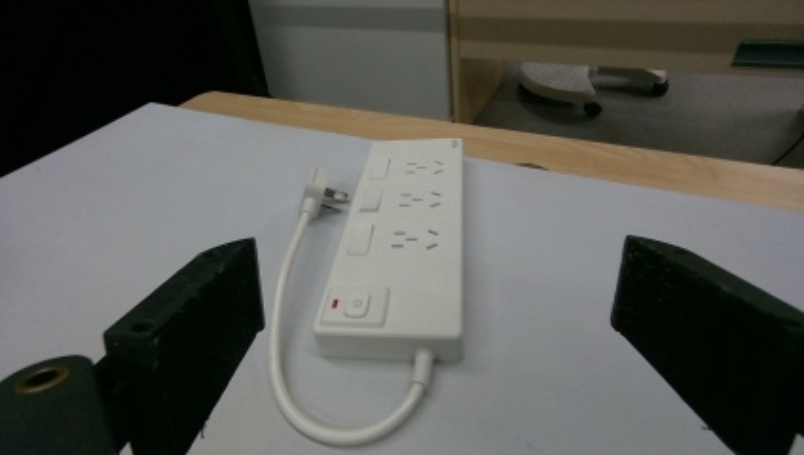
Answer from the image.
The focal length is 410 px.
How far away does the power strip sit from the point where this was shot? Use a full sentence.
=> From the look of it, the power strip is 9.6 inches from the camera.
How much distance separates the camera from the plug? Use a full sentence.
=> The distance from the camera to the plug comes out to 13.1 inches.
Width of the power strip please. Use a full sentence.
=> The span of the power strip from edge to edge is 3.3 inches.
Measure the straight-line distance from the power strip at (391,304) to the plug at (319,194). Reply in plain English.
=> Straight-line distance, the power strip at (391,304) to the plug at (319,194): 5.1 inches.
